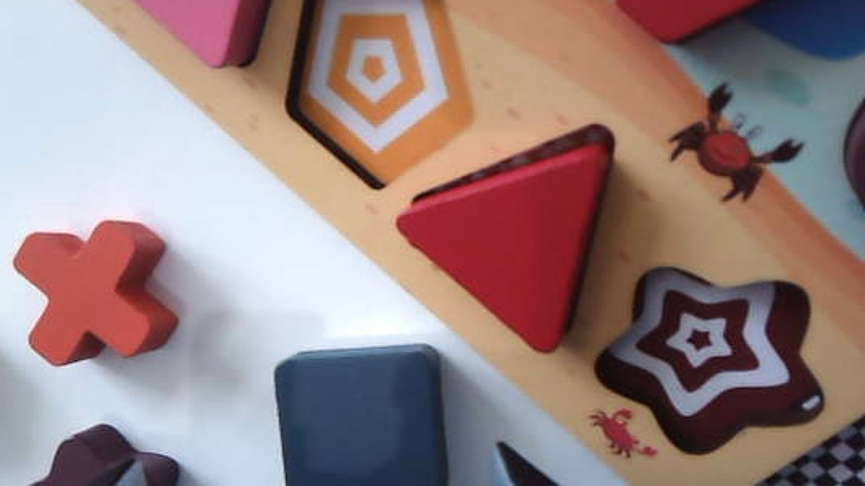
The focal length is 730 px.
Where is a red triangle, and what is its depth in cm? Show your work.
Pixel: (518, 230)
Opposite edges: (468, 292), (606, 129)
Size in pixels = √((606 − 468)² + (292 − 129)²) = 214 px
Physical size ≈ 3.5 cm
Distance = focal length × physical size ÷ size in pixels = 730 × 3.5 ÷ 214 = 11.9 cm
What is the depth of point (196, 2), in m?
0.130
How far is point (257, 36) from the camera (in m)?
0.140
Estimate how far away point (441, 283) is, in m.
0.143
